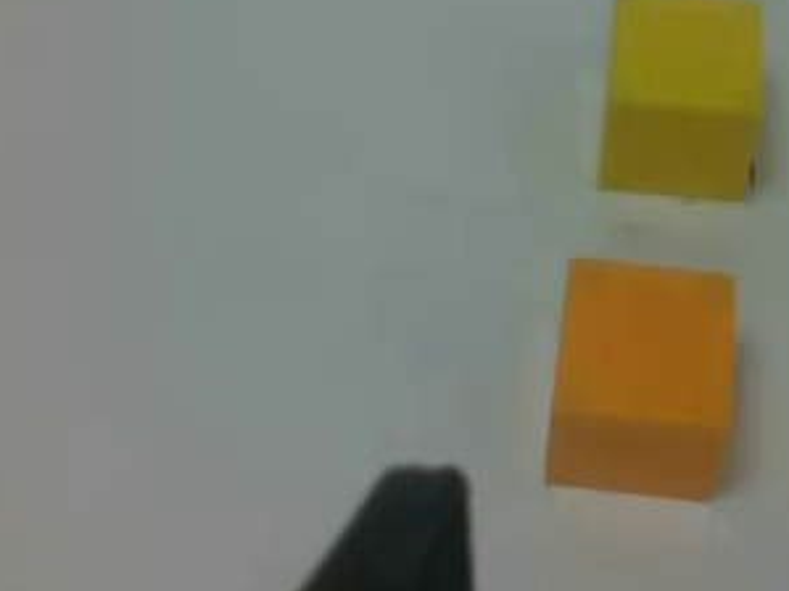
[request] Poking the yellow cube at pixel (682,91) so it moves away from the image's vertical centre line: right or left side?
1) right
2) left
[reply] 2)
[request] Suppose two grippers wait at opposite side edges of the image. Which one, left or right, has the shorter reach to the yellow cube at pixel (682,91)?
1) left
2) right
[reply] 2)
